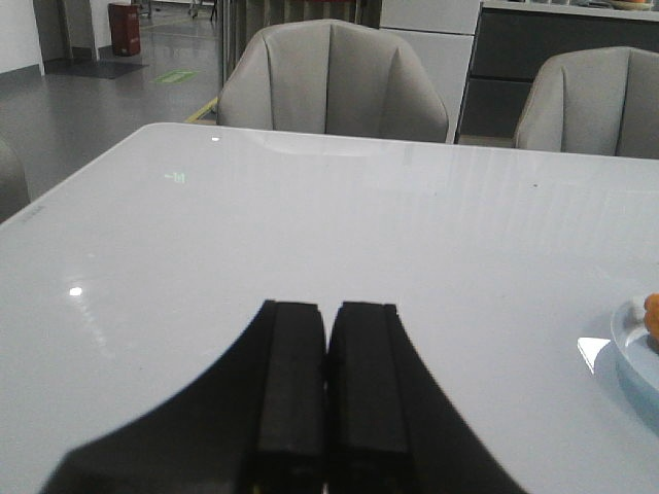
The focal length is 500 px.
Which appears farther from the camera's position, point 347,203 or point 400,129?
point 400,129

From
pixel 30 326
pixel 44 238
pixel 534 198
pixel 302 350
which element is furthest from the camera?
pixel 534 198

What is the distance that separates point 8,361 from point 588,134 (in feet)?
3.481

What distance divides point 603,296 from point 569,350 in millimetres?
103

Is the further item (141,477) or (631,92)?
(631,92)

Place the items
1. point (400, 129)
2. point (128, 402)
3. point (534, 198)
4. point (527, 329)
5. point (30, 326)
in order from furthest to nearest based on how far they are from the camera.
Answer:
point (400, 129) > point (534, 198) > point (527, 329) > point (30, 326) > point (128, 402)

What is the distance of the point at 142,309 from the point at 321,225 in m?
0.220

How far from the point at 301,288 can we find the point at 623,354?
0.818 feet

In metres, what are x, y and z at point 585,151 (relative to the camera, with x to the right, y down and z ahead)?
(0.525, -0.149, 1.049)

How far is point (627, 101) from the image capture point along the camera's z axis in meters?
1.049

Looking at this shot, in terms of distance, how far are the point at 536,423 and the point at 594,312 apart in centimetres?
16.2

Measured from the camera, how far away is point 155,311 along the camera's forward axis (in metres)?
0.402

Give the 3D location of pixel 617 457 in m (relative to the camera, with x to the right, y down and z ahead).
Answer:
(0.171, 0.139, 0.303)

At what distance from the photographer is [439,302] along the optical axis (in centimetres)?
44.0

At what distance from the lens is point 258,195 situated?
63.0 centimetres

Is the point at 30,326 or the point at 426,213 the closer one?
the point at 30,326

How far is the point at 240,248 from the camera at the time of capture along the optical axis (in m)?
0.504

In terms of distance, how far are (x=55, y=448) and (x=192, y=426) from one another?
26.9 centimetres

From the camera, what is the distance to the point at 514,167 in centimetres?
78.9

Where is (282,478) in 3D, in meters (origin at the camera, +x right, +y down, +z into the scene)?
(-0.007, 0.035, 0.070)

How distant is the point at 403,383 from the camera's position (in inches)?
3.37

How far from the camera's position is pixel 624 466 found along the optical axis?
0.297 m

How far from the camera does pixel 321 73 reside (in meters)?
1.143
